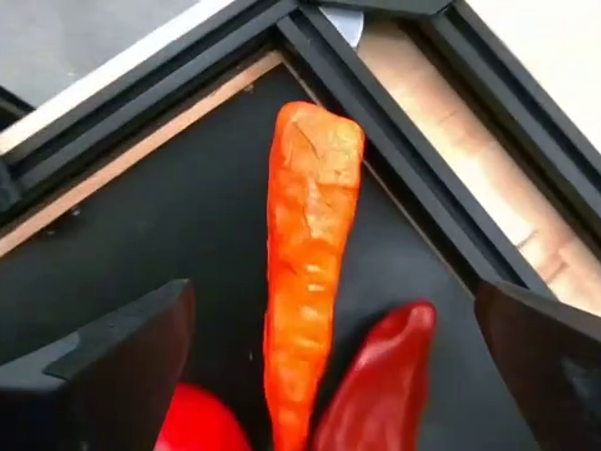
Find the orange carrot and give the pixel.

303,276

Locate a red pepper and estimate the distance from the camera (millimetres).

378,363, 158 mm

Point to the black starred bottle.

not in the image

